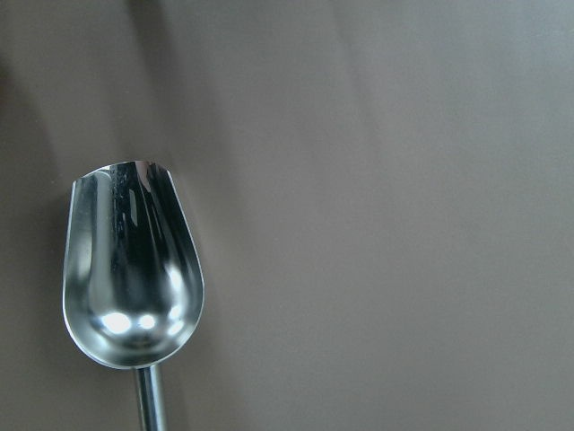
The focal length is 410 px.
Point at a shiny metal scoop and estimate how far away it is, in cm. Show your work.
Pixel: (130, 268)
Edge pixels: (63, 295), (203, 295)
Apparent span = 203 - 63 = 140 px
Actual span ≈ 9.7 cm
Depth = focal length × actual span / apparent span = 410 × 9.7 / 140 = 28.4 cm
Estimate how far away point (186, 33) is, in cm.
32.2
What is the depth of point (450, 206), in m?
0.344
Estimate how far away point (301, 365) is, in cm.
34.4
